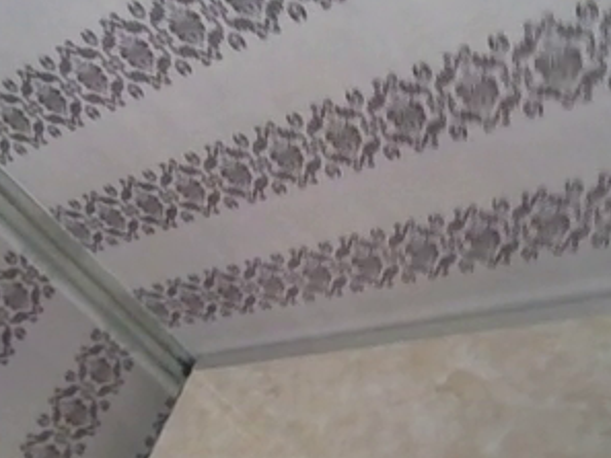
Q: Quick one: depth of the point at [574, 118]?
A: ~22.6 in
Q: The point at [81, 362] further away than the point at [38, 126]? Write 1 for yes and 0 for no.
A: 1
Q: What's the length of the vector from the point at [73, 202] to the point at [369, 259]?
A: ~12.7 in
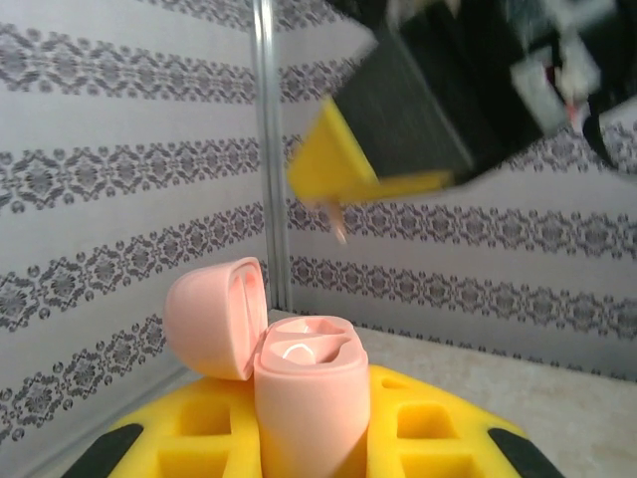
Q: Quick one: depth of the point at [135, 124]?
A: ~22.5 in
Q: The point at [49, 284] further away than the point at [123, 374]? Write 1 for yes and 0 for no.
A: 0
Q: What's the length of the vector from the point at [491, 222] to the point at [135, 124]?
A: ~23.4 in
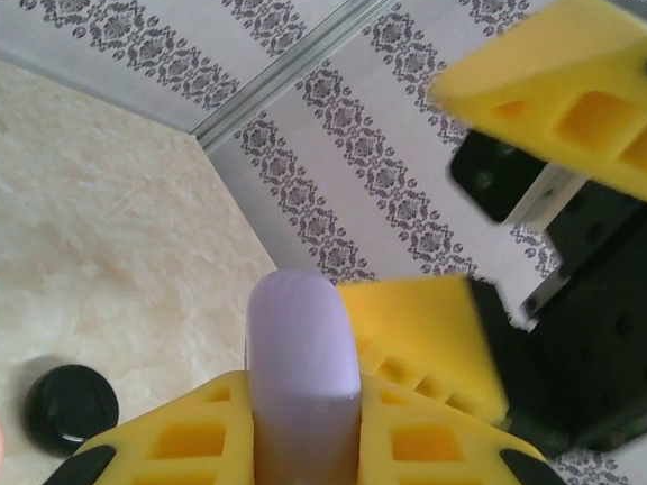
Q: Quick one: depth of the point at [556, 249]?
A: ~6.3 in
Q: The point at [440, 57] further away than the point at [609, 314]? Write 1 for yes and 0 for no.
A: 1
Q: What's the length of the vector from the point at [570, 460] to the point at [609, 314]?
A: ~24.3 in
